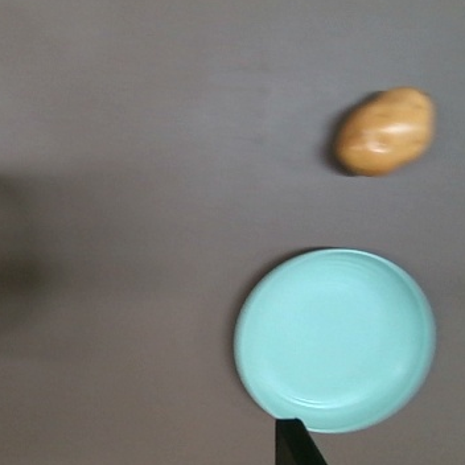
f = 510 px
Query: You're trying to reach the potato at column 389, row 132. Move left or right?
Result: Right
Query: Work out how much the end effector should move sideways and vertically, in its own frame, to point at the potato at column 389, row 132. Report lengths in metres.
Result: 0.212 m to the right, 0.110 m up
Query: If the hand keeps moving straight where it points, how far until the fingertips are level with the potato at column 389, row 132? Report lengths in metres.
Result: About 0.318 m
